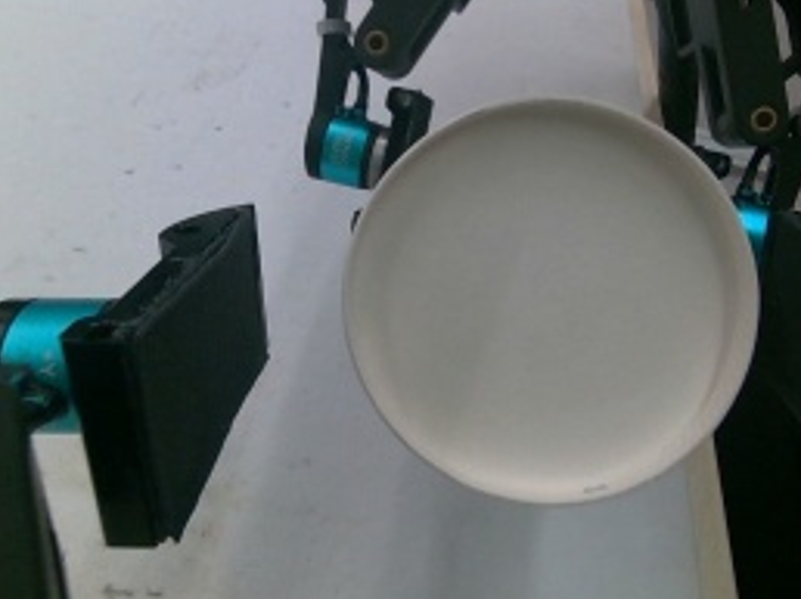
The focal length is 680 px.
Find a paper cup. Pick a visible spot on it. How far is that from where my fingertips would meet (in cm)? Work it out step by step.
Where the fingertips would meet: pixel (509, 275), depth ≈ 11.2 cm
Paper cup: pixel (551, 290), depth ≈ 8.0 cm
Ahead = object depth - fingertip depth = 8.0 - 11.2 = -3.2 cm
Right of the fingertips ≈ 0.2 cm
Down from the fingertips ≈ 0.0 cm
Total distance = √(ahead² + right² + down²) = √((-3.2)² + 0.2² + 0.0²) = 3.2 cm
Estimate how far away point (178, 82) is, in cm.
32.0
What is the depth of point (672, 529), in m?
0.20
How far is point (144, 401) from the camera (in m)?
0.07
